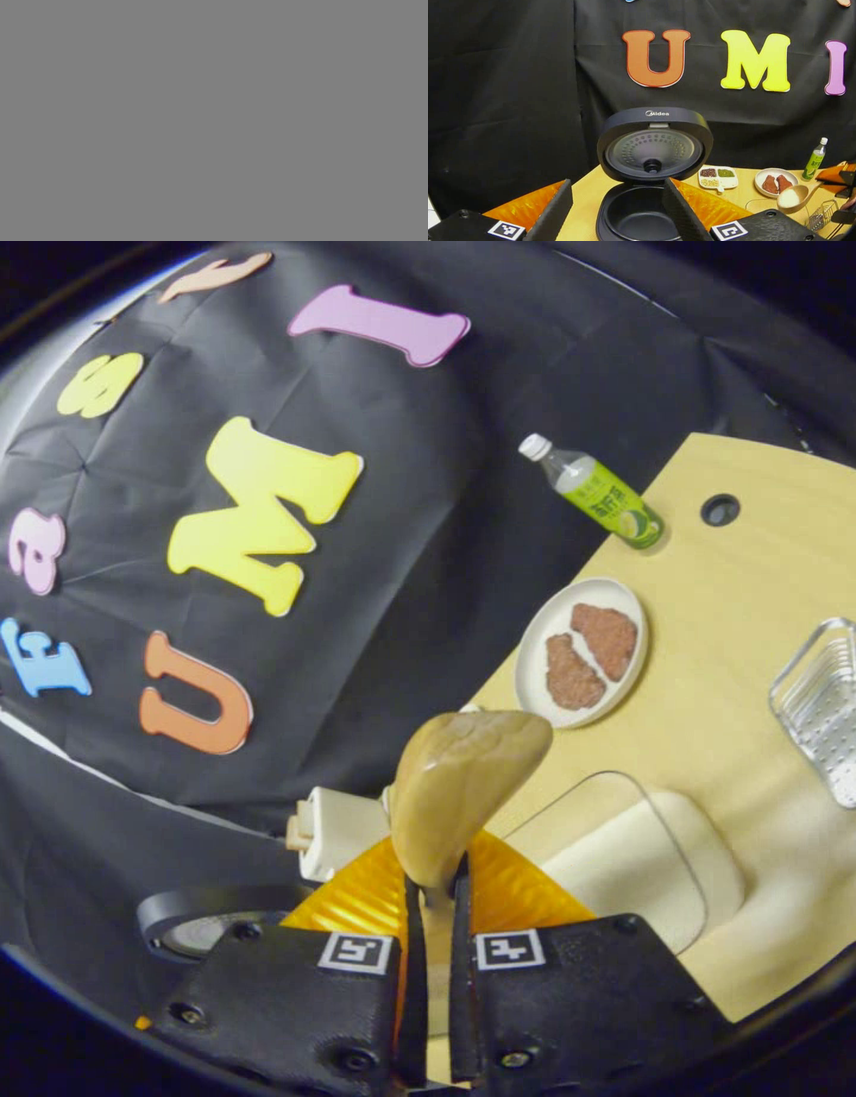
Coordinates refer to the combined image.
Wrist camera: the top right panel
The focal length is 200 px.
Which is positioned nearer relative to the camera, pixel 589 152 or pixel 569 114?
pixel 569 114

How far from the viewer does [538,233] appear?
0.073m

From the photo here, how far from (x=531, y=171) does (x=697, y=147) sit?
847 millimetres

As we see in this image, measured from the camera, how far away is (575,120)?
1.002m

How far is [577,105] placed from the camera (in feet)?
3.273

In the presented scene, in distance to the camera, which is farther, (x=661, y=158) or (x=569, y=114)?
(x=569, y=114)

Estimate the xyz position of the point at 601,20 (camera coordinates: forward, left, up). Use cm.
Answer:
(82.4, 19.1, 54.3)

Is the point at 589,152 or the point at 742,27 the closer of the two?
the point at 742,27

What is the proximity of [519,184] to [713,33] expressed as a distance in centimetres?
120.8

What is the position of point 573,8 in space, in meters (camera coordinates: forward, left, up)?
(0.814, 0.347, 0.652)

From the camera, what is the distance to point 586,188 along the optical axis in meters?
0.609

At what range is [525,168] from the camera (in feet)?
2.677

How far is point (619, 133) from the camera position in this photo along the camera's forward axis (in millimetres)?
323

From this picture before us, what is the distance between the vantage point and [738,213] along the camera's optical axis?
95 mm

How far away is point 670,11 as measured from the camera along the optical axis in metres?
0.735

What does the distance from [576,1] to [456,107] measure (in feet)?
2.686

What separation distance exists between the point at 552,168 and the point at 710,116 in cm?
83.9
